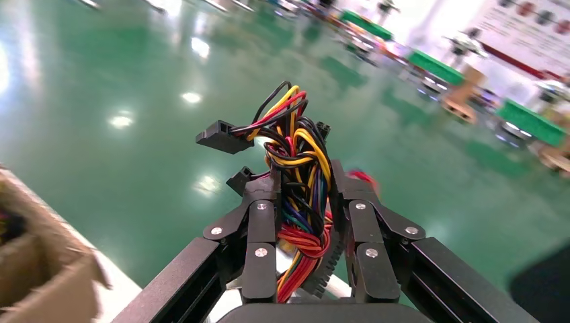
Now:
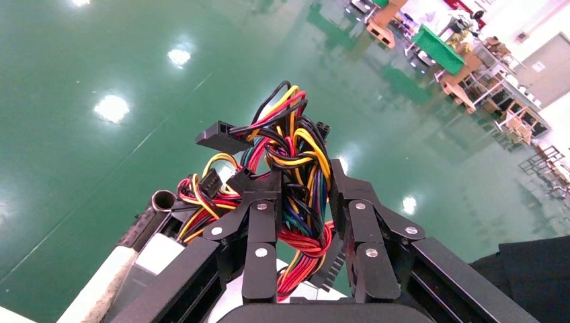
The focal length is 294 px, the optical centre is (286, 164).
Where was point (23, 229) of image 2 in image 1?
[147, 274]
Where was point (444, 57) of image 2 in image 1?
[539, 128]
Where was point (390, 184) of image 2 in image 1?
[482, 265]
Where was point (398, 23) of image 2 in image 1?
[479, 99]
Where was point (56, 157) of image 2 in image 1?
[174, 219]
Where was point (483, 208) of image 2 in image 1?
out of view
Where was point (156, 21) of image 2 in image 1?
[252, 114]
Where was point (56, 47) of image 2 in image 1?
[183, 138]
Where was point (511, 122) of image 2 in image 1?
out of view
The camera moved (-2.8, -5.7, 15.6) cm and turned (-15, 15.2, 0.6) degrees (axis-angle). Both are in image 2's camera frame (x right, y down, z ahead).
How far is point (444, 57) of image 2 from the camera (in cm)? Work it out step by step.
In image 1: (539, 128)
Lens distortion: small
With the camera's turn undone = (539, 128) rotated by (15, -15.2, -0.6) degrees = (436, 56)
Parallax in x = 436 - 444 = -8 px, too small to triangulate
Estimated depth ≈ 443.7 cm
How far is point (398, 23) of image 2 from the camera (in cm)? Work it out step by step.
In image 1: (479, 99)
Lens distortion: small
With the camera's turn undone = (479, 99) rotated by (15, -15.2, -0.6) degrees = (393, 24)
Parallax in x = 393 - 398 = -5 px, too small to triangulate
Estimated depth ≈ 496.0 cm
